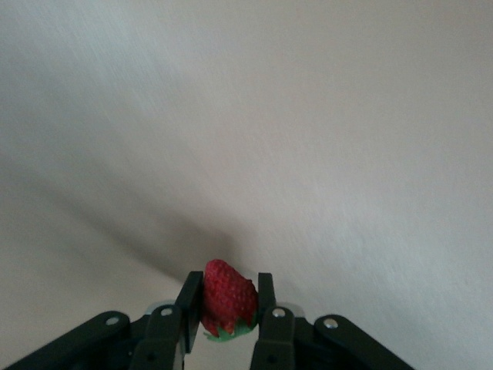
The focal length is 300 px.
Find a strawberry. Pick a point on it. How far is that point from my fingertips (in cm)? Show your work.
Where the fingertips would meet: pixel (230, 301), depth ≈ 16.4 cm
Strawberry: pixel (229, 304), depth ≈ 13.6 cm
Forward = object depth - fingertip depth = 13.6 - 16.4 = -2.8 cm
Right of the fingertips ≈ 0.2 cm
Down from the fingertips ≈ -1.0 cm
Total distance = sqrt(forward^2 + right^2 + down^2) = sqrt((-2.8)^2 + 0.2^2 + (-1.0)^2) = 3.0 cm
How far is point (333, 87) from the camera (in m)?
0.173
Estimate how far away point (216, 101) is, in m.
0.168
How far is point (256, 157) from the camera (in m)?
0.173
